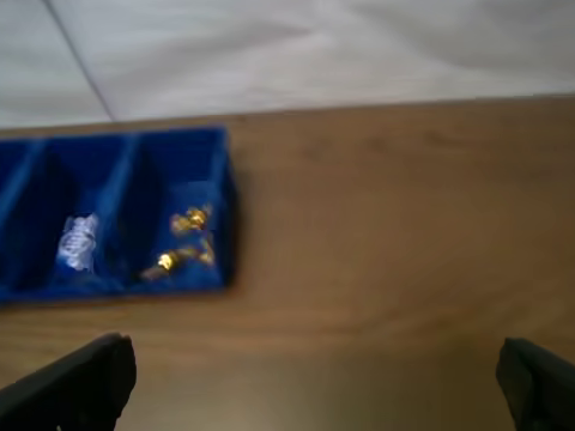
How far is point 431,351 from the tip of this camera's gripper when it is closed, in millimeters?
282

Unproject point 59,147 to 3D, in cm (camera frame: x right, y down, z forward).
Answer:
(-24.1, -7.2, 43.7)

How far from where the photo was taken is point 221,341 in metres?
0.36

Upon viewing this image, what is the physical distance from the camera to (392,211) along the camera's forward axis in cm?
43.7

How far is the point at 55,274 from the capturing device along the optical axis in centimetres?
41.6

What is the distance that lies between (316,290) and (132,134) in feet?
0.83

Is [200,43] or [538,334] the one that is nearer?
[538,334]

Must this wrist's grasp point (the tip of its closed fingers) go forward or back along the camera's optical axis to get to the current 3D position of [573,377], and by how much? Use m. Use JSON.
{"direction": "back", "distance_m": 0.029}

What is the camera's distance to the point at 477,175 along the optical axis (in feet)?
1.51

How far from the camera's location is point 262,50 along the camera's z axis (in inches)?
19.18

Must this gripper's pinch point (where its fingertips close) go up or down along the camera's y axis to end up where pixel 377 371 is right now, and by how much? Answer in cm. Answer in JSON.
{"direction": "down", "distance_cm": 10.3}

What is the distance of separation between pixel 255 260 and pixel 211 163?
125 millimetres

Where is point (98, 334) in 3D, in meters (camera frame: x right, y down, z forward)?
(-0.174, 0.111, 0.377)

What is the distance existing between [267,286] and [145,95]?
0.32m

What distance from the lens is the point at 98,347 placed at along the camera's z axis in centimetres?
8.8

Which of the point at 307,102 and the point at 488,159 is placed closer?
the point at 488,159

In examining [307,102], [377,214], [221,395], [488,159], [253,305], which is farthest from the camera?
[307,102]

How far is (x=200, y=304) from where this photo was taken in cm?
38.7

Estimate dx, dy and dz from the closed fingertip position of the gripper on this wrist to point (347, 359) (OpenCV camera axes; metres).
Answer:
(0.045, 0.096, 0.242)

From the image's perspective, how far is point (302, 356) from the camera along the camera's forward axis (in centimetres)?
34.6

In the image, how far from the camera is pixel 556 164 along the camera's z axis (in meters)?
0.46

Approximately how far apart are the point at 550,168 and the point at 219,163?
0.40 metres

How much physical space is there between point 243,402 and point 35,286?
231 mm

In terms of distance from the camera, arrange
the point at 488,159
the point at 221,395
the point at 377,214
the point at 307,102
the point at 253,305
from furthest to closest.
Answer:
the point at 307,102 → the point at 488,159 → the point at 377,214 → the point at 253,305 → the point at 221,395

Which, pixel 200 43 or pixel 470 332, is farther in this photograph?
pixel 200 43

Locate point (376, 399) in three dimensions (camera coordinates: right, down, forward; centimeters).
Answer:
(7.4, 15.3, 31.8)

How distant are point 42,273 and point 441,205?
0.42 m
